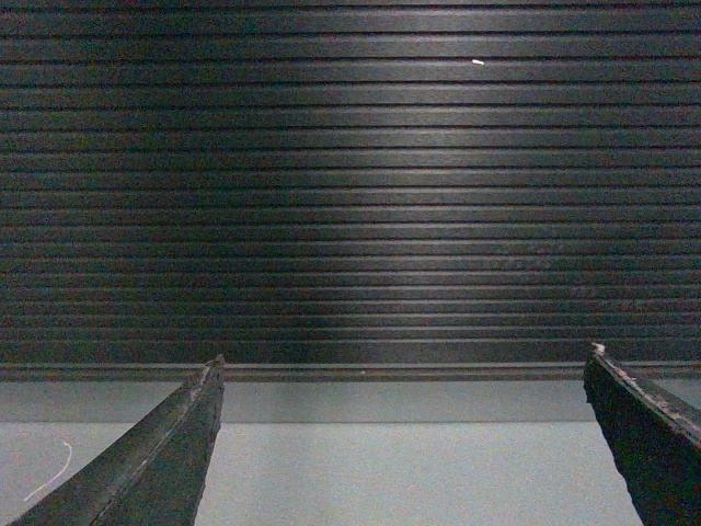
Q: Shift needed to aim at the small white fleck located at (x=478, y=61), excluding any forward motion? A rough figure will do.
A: right by 104mm and up by 33mm
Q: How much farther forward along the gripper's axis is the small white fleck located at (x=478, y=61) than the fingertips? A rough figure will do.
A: 415mm
